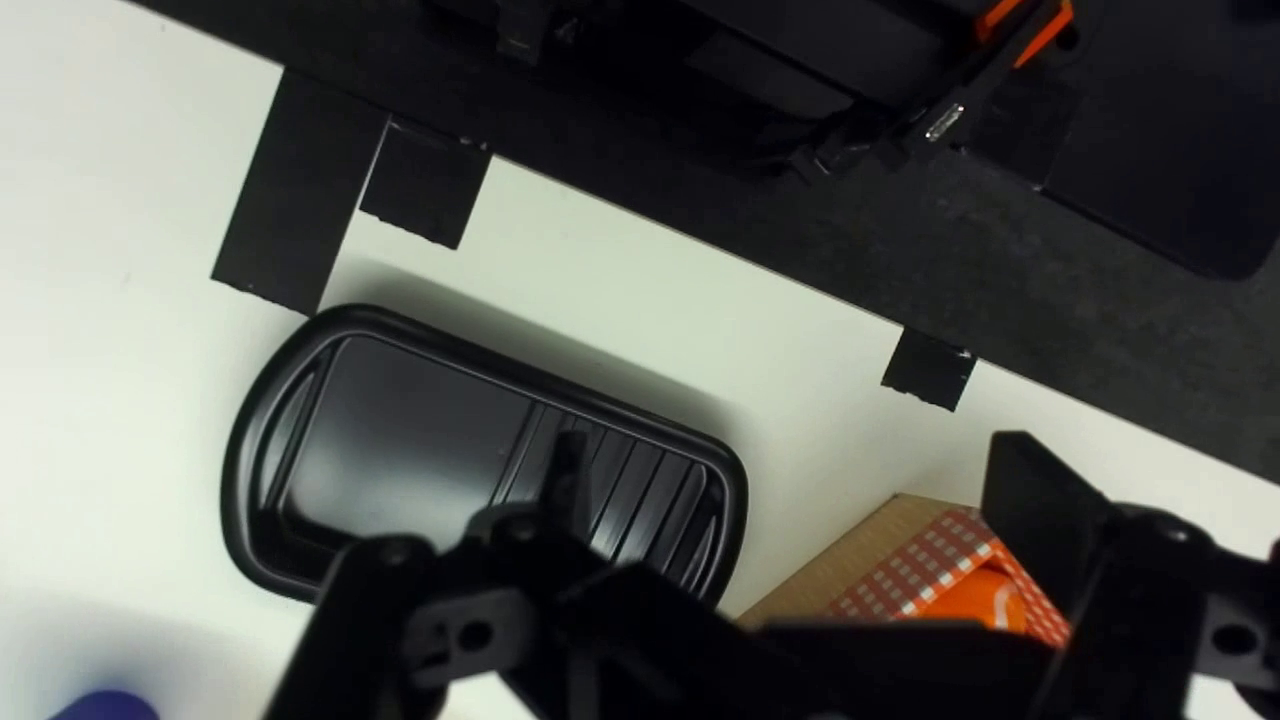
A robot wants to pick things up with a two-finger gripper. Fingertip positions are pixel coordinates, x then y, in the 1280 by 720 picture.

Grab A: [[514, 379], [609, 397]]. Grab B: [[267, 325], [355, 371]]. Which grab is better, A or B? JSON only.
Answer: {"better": "B", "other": "too_narrow"}

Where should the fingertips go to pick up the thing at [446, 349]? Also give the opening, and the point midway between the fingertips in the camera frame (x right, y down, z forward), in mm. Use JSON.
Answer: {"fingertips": [[499, 407], [500, 319]], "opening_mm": 46, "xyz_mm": [-73, 1, 373]}

